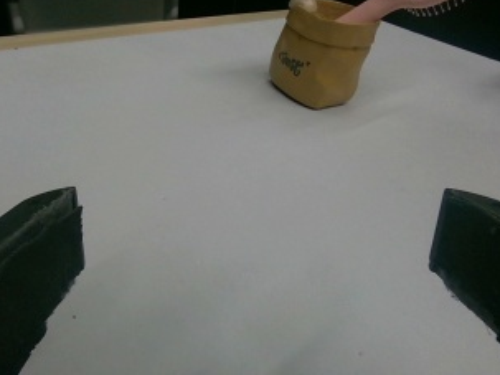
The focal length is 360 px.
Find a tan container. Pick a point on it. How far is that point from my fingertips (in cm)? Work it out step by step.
Where the fingertips would meet: pixel (254, 200), depth: about 11.4 cm
Tan container: pixel (322, 47), depth: about 29.0 cm
Forward = object depth - fingertip depth = 29.0 - 11.4 = 17.6 cm
Right of the fingertips: about 7.0 cm
Down from the fingertips: about -11.3 cm
Straight-line distance = sqrt(forward^2 + right^2 + down^2) = sqrt(17.6^2 + 7.0^2 + (-11.3)^2) = 22.1 cm
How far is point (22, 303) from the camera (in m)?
0.066
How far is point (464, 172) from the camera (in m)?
0.282
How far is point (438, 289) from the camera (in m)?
0.188
